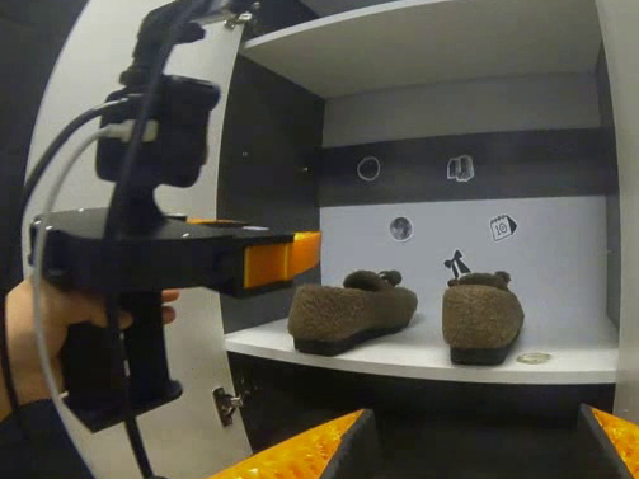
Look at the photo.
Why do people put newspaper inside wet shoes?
The paper soaks up moisture and helps the shoes keep their shape while they dry.

How far away does the spot at (x=385, y=229) sit from the point where this was shot?
about 73.2 cm

Between the spot at (x=475, y=134) and the cabinet shelf @ (x=426, y=357), which is further from where the shot was taken?
the spot at (x=475, y=134)

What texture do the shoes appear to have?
Fuzzy and woolly

Please give distance of the spot at (x=188, y=338) from the spot at (x=475, y=134).
about 57.3 cm

how far is the cabinet shelf @ (x=426, y=357) from the spot at (x=255, y=101) in real life
about 50.0 cm

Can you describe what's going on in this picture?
A pair of fuzzy brown shoes sits on a white shelf inside an open cabinet with stickers on its back wall. On the left, a hand holds a black gripper device with orange tips and cables. More orange gripper tips show along the bottom edge.

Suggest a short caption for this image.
Fuzzy brown shoes in an open cabinet

